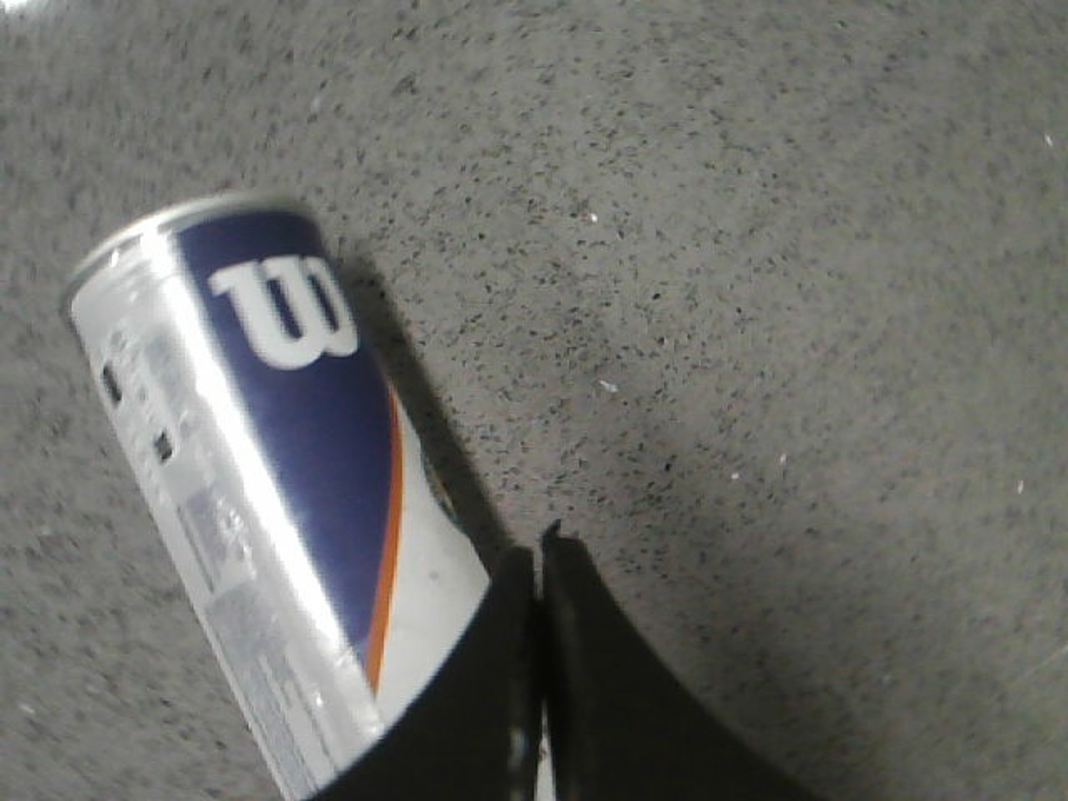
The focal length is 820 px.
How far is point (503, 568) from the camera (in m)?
0.10
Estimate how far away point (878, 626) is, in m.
0.28
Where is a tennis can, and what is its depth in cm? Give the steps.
Pixel: (269, 484)
Opposite edges: (162, 538), (408, 418)
Size in the image = sqrt((408 - 162)^2 + (538 - 418)^2) = 274 px
True size ≈ 6.6 cm
Depth = focal length * true size / size in the image = 820 * 6.6 / 274 = 19.8 cm
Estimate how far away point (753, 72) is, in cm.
30.7
